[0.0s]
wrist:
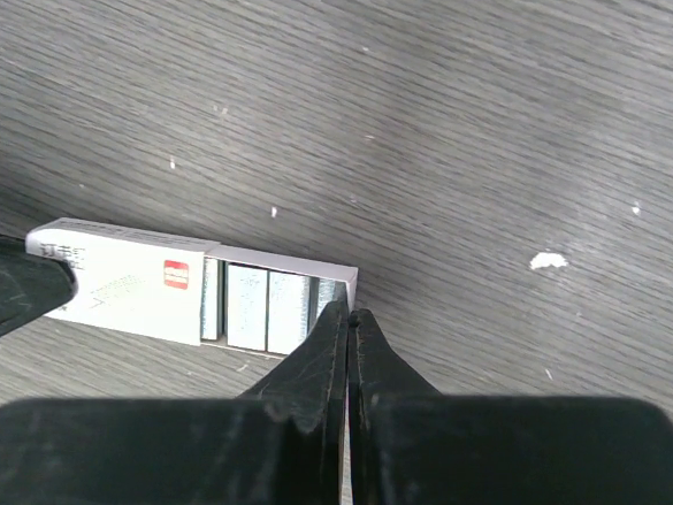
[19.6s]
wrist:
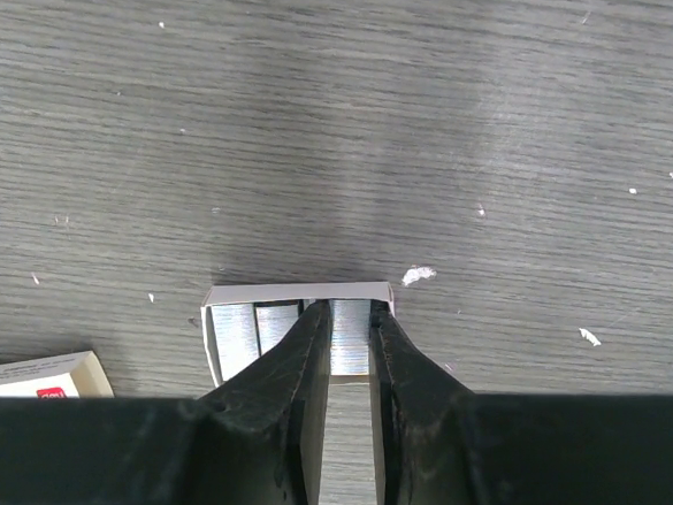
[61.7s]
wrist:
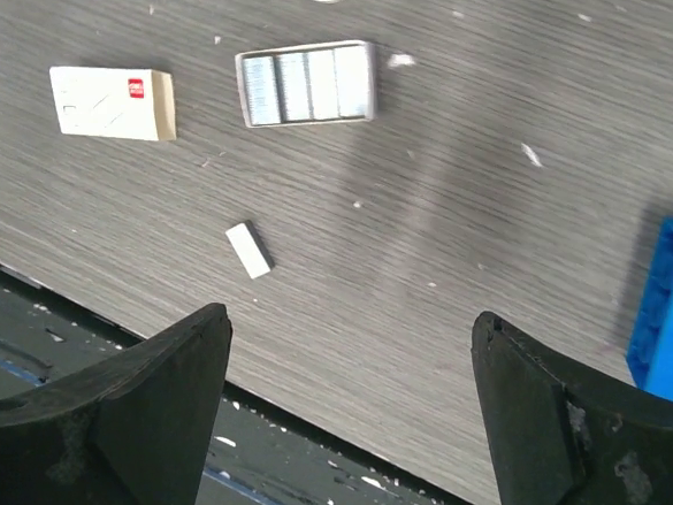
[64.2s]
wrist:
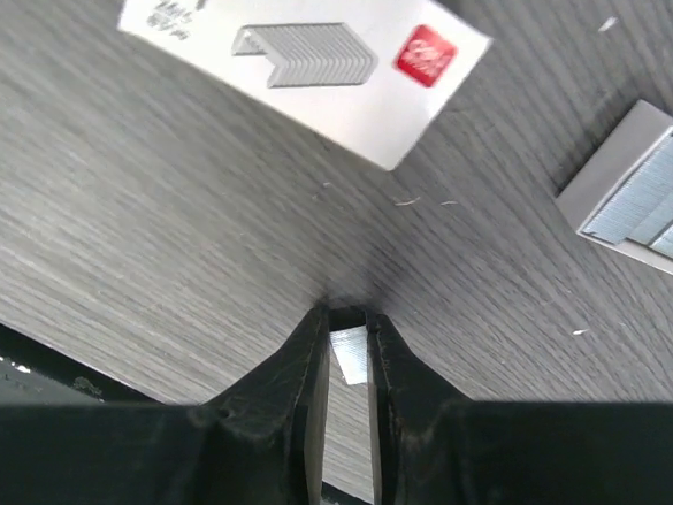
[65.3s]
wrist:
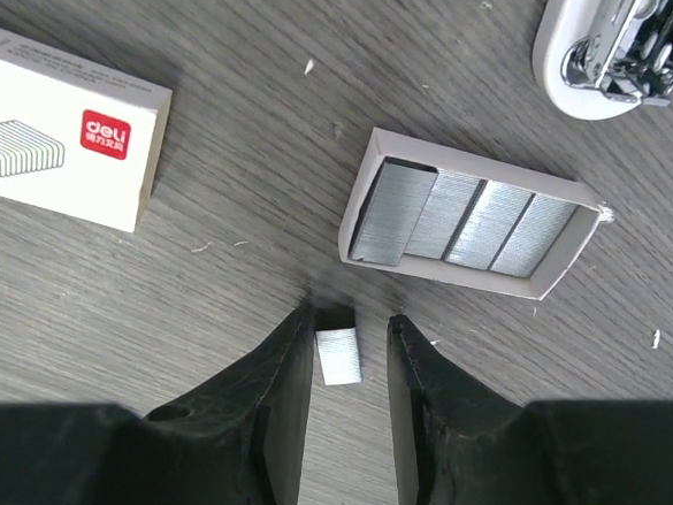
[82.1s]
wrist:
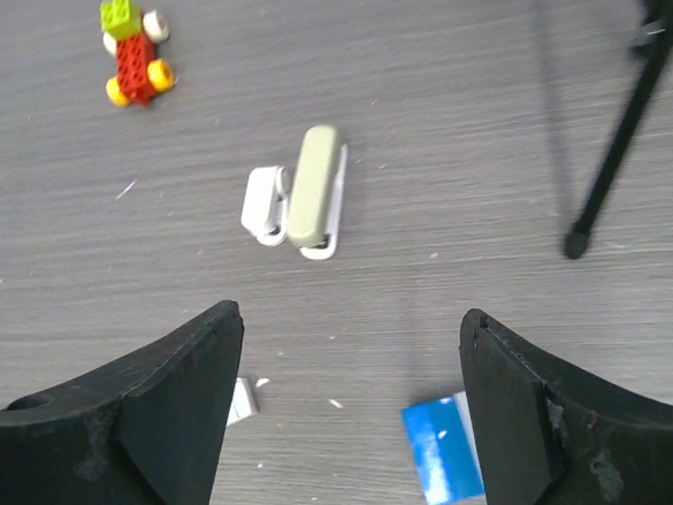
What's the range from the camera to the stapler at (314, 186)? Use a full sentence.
The z-distance from the camera to the stapler at (314, 186) is 38.5 centimetres.
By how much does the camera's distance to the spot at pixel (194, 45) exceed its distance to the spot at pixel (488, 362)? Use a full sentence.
The distance from the camera to the spot at pixel (194, 45) minus the distance to the spot at pixel (488, 362) comes out to 41.1 centimetres.
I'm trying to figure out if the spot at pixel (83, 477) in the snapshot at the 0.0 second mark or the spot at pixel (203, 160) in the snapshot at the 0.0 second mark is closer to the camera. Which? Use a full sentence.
Comparing the spot at pixel (83, 477) in the snapshot at the 0.0 second mark with the spot at pixel (203, 160) in the snapshot at the 0.0 second mark, the nearer to the camera is the spot at pixel (83, 477) in the snapshot at the 0.0 second mark.
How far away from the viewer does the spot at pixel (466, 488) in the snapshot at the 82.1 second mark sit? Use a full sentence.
Relative to the camera, the spot at pixel (466, 488) in the snapshot at the 82.1 second mark sits at a depth of 30.8 centimetres.
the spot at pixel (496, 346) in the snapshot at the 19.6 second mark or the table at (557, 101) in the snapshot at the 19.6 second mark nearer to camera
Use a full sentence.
Depth-wise, of the spot at pixel (496, 346) in the snapshot at the 19.6 second mark and the table at (557, 101) in the snapshot at the 19.6 second mark, the nearer is the table at (557, 101) in the snapshot at the 19.6 second mark.
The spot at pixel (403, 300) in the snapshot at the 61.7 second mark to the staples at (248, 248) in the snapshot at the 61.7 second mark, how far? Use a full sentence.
Taking depth into account, the spot at pixel (403, 300) in the snapshot at the 61.7 second mark and the staples at (248, 248) in the snapshot at the 61.7 second mark are 7.9 centimetres apart.
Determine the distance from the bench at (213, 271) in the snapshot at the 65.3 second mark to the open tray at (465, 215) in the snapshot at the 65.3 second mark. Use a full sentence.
A straight line from the bench at (213, 271) in the snapshot at the 65.3 second mark to the open tray at (465, 215) in the snapshot at the 65.3 second mark would be 6.9 centimetres long.
